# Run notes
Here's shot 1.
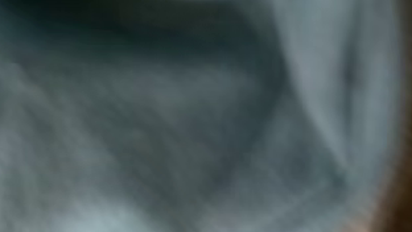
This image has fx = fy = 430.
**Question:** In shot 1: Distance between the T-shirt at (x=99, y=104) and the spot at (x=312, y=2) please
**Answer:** 5.0 centimetres.

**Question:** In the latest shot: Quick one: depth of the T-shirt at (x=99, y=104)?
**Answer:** 9.6 centimetres.

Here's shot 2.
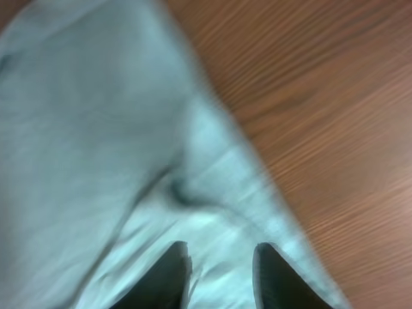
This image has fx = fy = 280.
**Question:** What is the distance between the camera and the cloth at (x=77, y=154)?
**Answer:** 22.3 centimetres.

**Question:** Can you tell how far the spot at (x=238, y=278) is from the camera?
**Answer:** 19.9 centimetres.

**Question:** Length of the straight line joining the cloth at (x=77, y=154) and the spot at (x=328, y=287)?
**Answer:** 20.6 centimetres.

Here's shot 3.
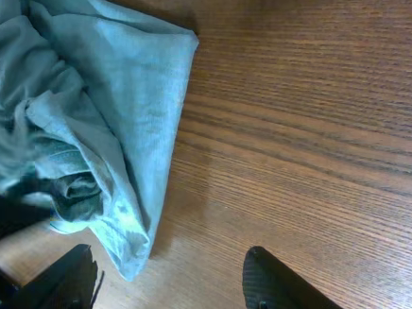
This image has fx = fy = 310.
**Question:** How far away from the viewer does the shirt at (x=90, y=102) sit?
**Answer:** 22.3 centimetres.

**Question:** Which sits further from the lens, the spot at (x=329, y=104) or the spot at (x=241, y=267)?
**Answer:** The spot at (x=241, y=267).

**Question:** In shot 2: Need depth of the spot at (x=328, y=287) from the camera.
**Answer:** 17.9 centimetres.

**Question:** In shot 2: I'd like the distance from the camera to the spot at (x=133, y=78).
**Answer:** 19.2 centimetres.

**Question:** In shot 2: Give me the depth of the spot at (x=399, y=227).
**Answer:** 15.7 centimetres.

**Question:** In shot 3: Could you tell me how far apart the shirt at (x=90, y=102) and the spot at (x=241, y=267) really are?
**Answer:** 16.5 centimetres.

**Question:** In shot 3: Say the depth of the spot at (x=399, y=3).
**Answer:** 14.2 centimetres.

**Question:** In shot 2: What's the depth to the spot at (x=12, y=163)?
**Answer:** 24.9 centimetres.

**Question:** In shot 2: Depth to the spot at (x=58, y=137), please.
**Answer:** 22.6 centimetres.

